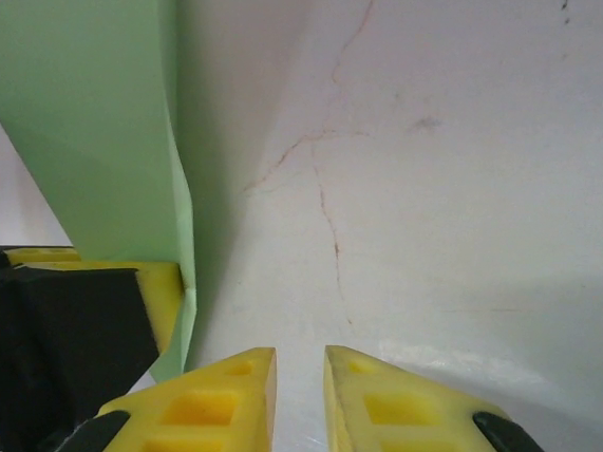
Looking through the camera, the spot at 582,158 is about 83 mm away.
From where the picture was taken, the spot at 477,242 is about 99 mm away.
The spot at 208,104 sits 156 mm from the camera.
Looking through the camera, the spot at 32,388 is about 128 mm away.
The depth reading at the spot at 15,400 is 124 mm.
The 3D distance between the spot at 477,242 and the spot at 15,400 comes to 141 mm.
